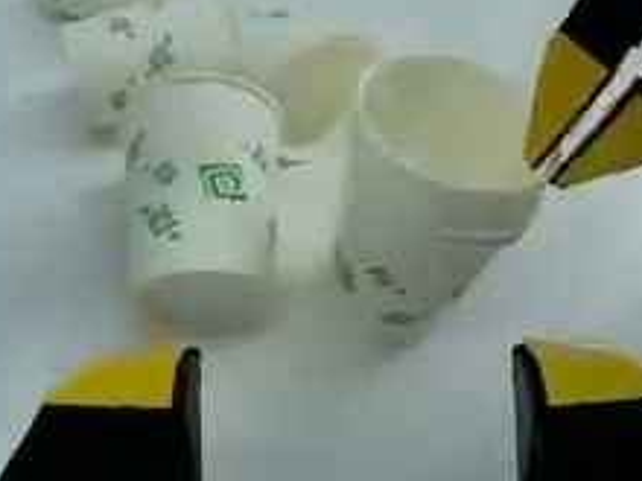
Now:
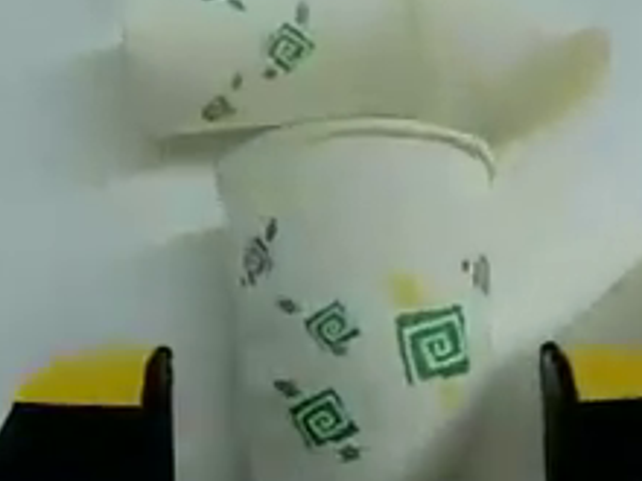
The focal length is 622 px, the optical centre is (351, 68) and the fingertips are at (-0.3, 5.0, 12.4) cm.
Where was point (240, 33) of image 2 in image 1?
[131, 52]
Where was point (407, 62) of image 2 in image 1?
[233, 66]
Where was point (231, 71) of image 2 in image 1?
[127, 74]
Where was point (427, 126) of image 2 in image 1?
[225, 76]
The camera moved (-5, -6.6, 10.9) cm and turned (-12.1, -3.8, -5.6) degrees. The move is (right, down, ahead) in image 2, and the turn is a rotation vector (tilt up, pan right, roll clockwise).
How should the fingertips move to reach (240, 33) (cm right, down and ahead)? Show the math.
In image 1: (131, 52)
Lens distortion: small
With the camera's turn undone = (131, 52) rotated by (12.1, 3.8, 5.6) degrees = (179, -100)
Parallax in y = -100 - 33 = -133 px
Pixels from centre = -100 - 68 = -168 px
Depth = (focal length * move down - pixels from centre * move ahead) / parallax = (622 * (-6.6) - (-168) * 10.9) / (-133) = (-4105.2 - (-1831.2)) / (-133) = -2274 / (-133) = 17.1 cm
Right of the camera = (x - centre x) * depth / focal length = (240 - 351) * 17.1 / 622 = -3.1 cm
Down from the camera = (y - centre y) * depth / focal length = (33 - 68) * 17.1 / 622 = -1.0 cm
Offset = (right, down, depth) - fingertips = (-3.1, -1.0, 17.1) - (-0.3, 5.0, 12.4) = (-2.8, -6.0, 4.7) cm
If I closed now, would that point be between the fingertips? no
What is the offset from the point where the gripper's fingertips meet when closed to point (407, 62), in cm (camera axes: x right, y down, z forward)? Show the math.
In image 1: (233, 66)
Lens distortion: small
With the camera's turn undone = (233, 66) rotated by (12.1, 3.8, 5.6) degrees = (280, -76)
Parallax in y = -76 - 62 = -138 px
Pixels from centre = -76 - 68 = -144 px
Depth = (focal length * move down - pixels from centre * move ahead) / parallax = (622 * (-6.6) - (-144) * 10.9) / (-138) = (-4105.2 - (-1569.6)) / (-138) = -2535.6 / (-138) = 18.4 cm
Right of the camera = (x - centre x) * depth / focal length = (407 - 351) * 18.4 / 622 = 1.7 cm
Down from the camera = (y - centre y) * depth / focal length = (62 - 68) * 18.4 / 622 = -0.2 cm
Offset = (right, down, depth) - fingertips = (1.7, -0.2, 18.4) - (-0.3, 5.0, 12.4) = (2.0, -5.2, 6.0) cm
If I closed now, would that point be between the fingertips? no
